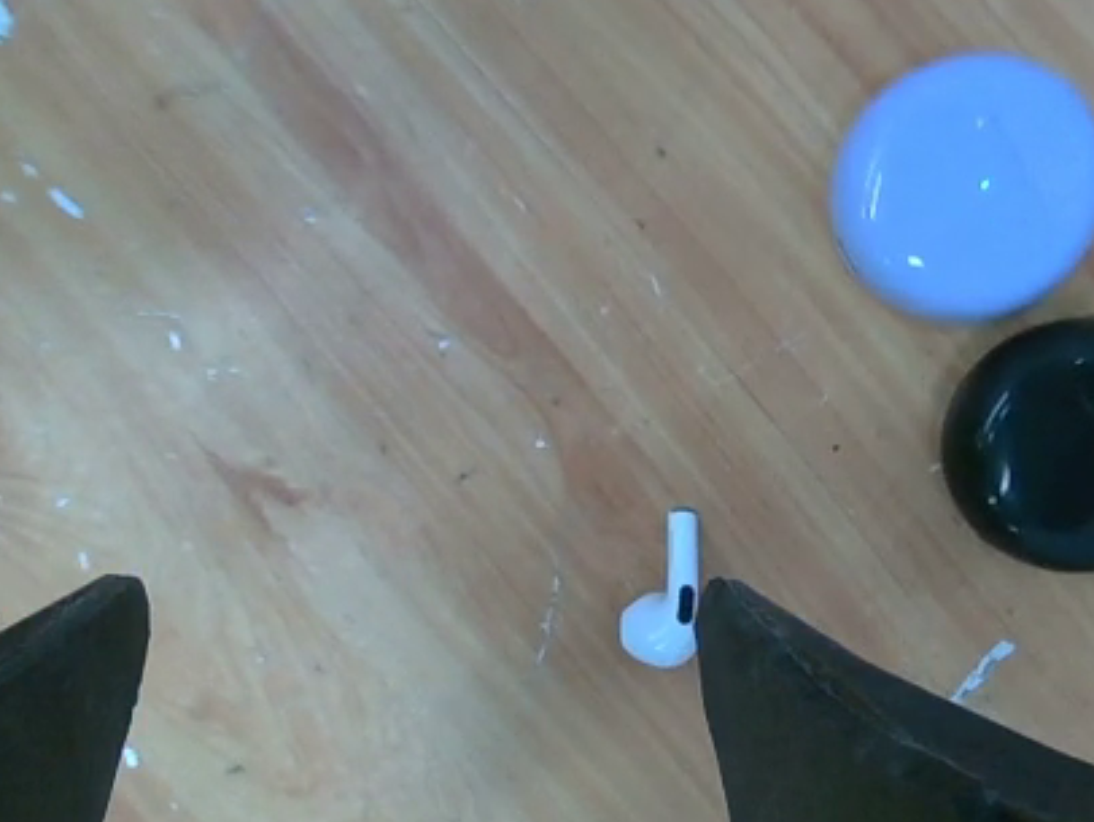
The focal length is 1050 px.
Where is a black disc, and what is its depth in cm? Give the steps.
Position in the image: (1079, 443)
Endpoints: (1081, 319), (1081, 570)
Span in the image = 570 − 319 = 251 px
Physical span ≈ 4.7 cm
Distance = focal length × physical span / span in the image = 1050 × 4.7 / 251 = 19.7 cm
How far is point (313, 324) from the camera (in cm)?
22.5
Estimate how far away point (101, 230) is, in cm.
22.8
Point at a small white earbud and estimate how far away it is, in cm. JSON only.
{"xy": [661, 640], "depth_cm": 21.6}
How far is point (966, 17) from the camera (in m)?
0.205
